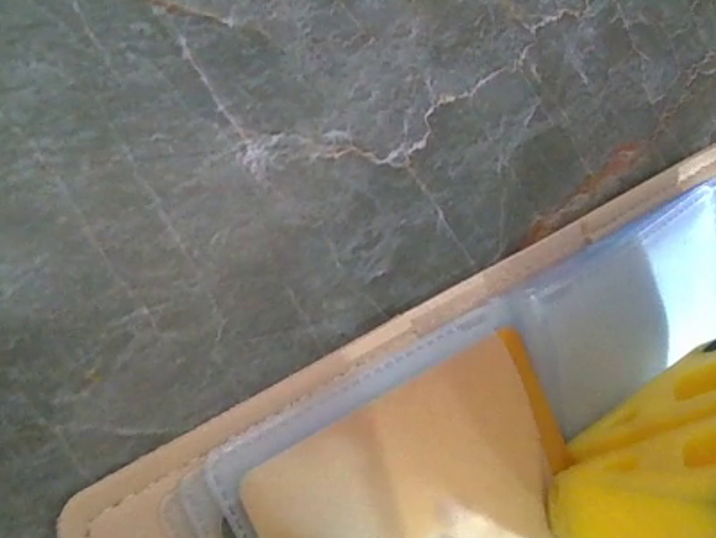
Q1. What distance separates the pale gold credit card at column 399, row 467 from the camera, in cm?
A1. The depth is 10.5 centimeters.

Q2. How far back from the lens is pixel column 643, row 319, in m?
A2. 0.138 meters or so.

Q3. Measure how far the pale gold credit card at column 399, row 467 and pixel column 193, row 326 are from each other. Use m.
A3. About 0.037 meters, straight-line.

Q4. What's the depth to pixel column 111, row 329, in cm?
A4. 9.1 centimeters.

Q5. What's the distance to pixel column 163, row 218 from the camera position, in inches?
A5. I'd estimate 3.8 inches.

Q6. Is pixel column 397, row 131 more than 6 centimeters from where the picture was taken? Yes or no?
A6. Yes

